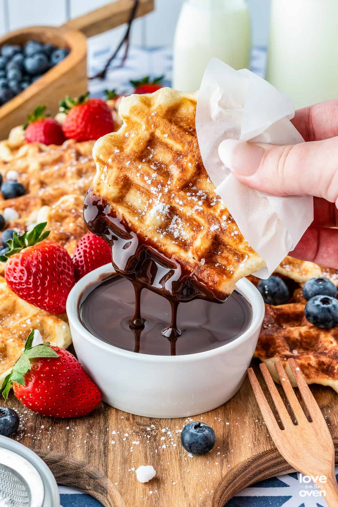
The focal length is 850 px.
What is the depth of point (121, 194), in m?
0.385
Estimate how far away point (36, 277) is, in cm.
41.8
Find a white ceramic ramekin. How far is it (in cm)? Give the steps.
Pixel: (164, 372)
Edge pixels: (77, 357), (244, 372)
Size in pixels = sqrt((244 - 77)**2 + (372 - 357)**2) = 168 px
True size ~ 7.7 cm
Depth = focal length * true size / size in pixels = 850 * 7.7 / 168 = 39.0 cm
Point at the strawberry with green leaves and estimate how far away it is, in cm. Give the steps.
Pixel: (86, 118)
Edge pixels: (60, 111), (114, 124)
Size in pixels = sqrt((114 - 60)**2 + (124 - 111)**2) = 56 px
True size ~ 3.8 cm
Depth = focal length * true size / size in pixels = 850 * 3.8 / 56 = 57.7 cm
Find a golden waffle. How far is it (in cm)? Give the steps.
Pixel: (170, 190)
Edge pixels: (121, 100), (229, 292)
Size in pixels = sqrt((229 - 121)**2 + (292 - 100)**2) = 220 px
True size ~ 9.8 cm
Depth = focal length * true size / size in pixels = 850 * 9.8 / 220 = 37.9 cm
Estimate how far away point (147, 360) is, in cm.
37.8
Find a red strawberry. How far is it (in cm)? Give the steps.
Pixel: (39, 269)
Edge pixels: (15, 232), (62, 312)
Size in pixels = sqrt((62 - 15)**2 + (312 - 232)**2) = 93 px
True size ~ 4.6 cm
Depth = focal length * true size / size in pixels = 850 * 4.6 / 93 = 42.0 cm
